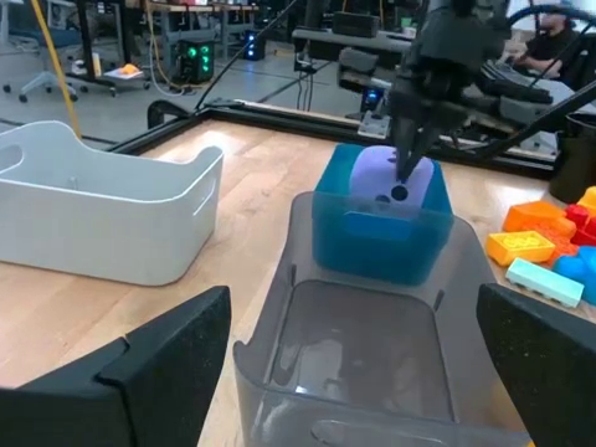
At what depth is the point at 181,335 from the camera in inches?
3.04

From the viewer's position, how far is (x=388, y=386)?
0.26 m

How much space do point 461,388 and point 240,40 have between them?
5102 mm

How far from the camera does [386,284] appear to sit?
35.0 cm

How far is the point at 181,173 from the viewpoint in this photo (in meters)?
0.41

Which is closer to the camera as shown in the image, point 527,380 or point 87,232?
point 527,380

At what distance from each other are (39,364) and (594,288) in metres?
0.45

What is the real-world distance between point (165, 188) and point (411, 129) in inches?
9.93

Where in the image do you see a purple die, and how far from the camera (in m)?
(376, 186), 0.403 m

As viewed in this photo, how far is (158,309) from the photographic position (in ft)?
1.01

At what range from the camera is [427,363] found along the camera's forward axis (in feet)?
0.93

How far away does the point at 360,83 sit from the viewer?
38.9 cm

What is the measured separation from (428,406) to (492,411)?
1.47 inches

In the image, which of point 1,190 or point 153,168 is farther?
point 153,168

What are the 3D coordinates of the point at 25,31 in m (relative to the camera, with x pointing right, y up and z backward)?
(-2.406, 1.696, -3.639)

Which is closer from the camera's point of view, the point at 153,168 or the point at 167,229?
the point at 167,229

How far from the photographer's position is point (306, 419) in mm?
171

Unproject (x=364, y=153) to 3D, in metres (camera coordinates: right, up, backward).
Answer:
(0.073, 0.077, -0.441)
